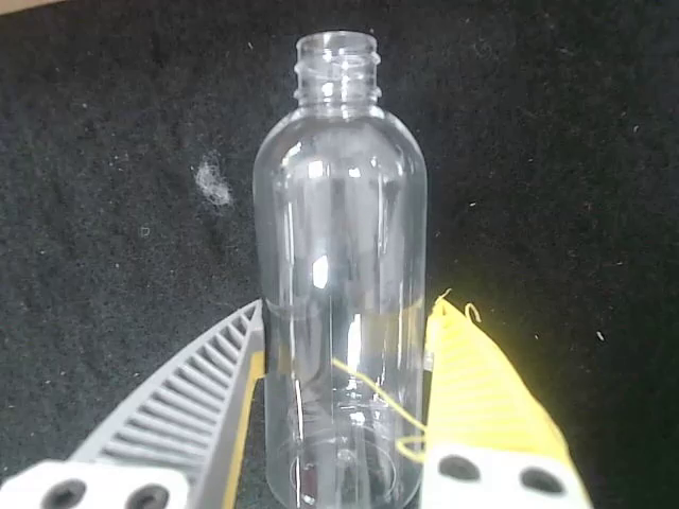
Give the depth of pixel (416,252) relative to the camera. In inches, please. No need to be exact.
Roughly 5 inches from the viewpoint.

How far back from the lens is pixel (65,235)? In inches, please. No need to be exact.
The depth is 6 inches.

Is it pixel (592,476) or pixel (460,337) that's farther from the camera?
Pixel (592,476) is more distant.

